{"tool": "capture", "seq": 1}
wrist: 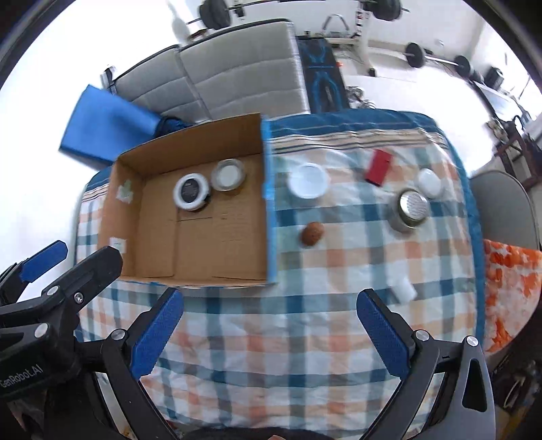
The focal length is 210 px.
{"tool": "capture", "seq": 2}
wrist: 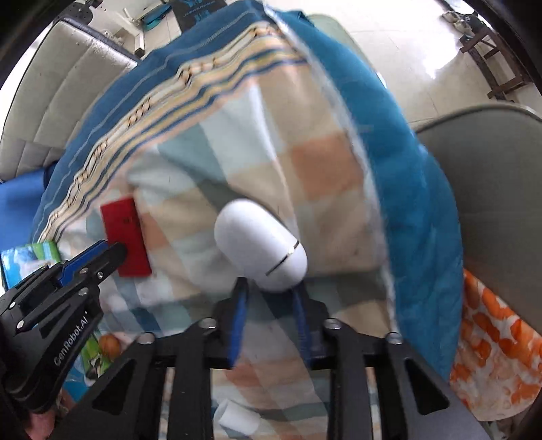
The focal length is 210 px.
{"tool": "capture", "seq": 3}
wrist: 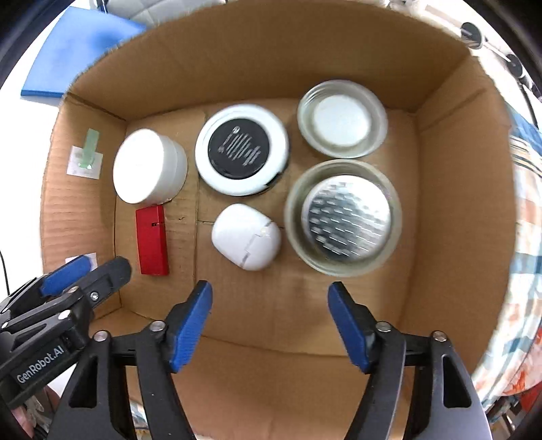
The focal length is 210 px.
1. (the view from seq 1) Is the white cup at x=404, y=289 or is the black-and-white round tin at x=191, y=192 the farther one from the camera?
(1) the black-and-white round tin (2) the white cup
1
